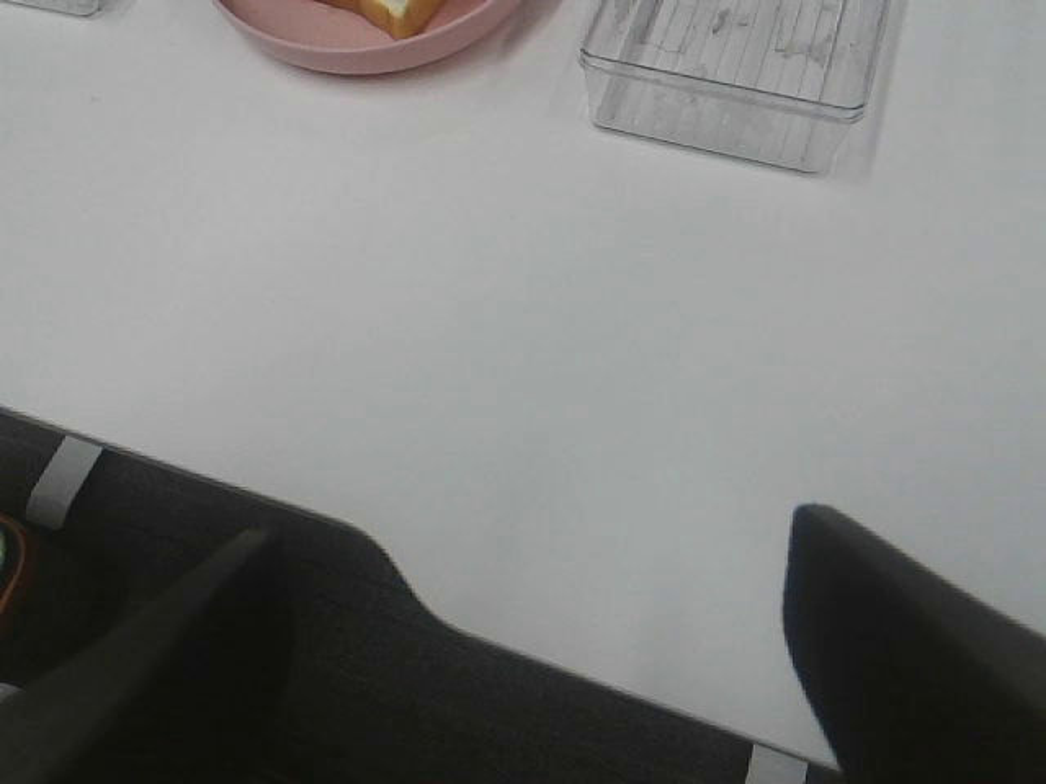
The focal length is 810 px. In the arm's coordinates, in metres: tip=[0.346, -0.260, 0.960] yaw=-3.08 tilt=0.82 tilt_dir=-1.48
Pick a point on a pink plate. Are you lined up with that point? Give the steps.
Pink plate: pixel (306, 33)
Going straight down, the gripper lands at: (524, 690)
Error right in the picture ~ -0.120 m
Error up in the picture ~ 0.342 m
Picture right, in the arm's axes = (cos(yaw), sin(yaw)) = (cos(-3.08), sin(-3.08)) = (-0.998, -0.062)
Picture up, in the arm's axes = (-sin(yaw), cos(yaw)) = (0.062, -0.998)
Move = error right * picture right + error up * picture up = -0.120 * (-0.998, -0.062) + 0.342 * (0.062, -0.998) = (0.141, -0.334) m
Target = tip + move = (0.346, -0.260) + (0.141, -0.334) = (0.487, -0.594) m
Length of the move = sqrt(0.141**2 + (-0.334)**2) = 0.363 m
Lined up (within 0.02 m)? 0.363 >= 0.02, so no
